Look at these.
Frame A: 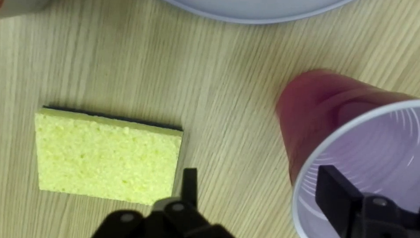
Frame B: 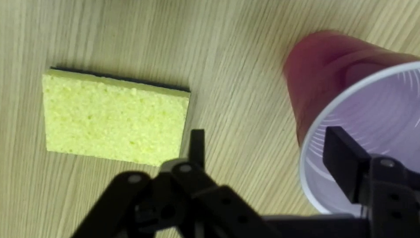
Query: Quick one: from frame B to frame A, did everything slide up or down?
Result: down
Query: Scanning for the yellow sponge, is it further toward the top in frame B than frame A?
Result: yes
